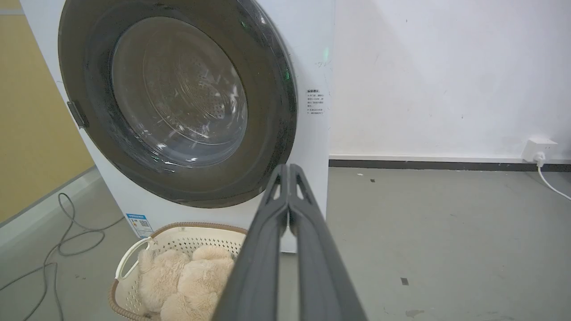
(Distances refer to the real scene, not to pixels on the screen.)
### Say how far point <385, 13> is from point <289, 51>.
about 57.4 centimetres

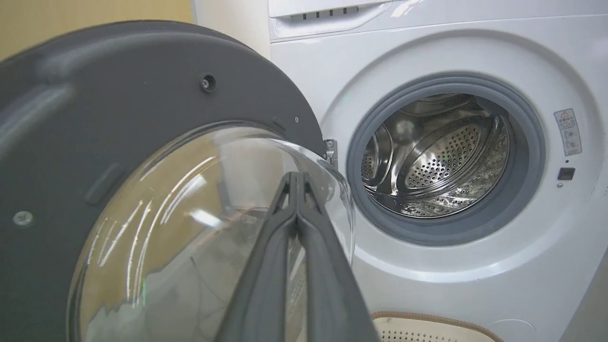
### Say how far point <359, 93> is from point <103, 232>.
about 39.7 centimetres

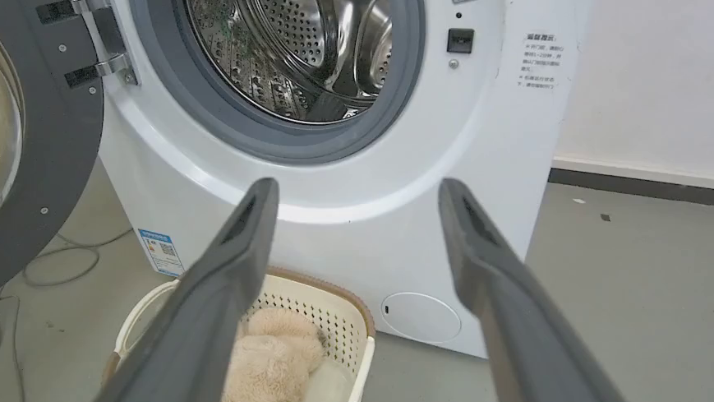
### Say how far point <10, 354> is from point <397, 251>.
about 68.7 centimetres

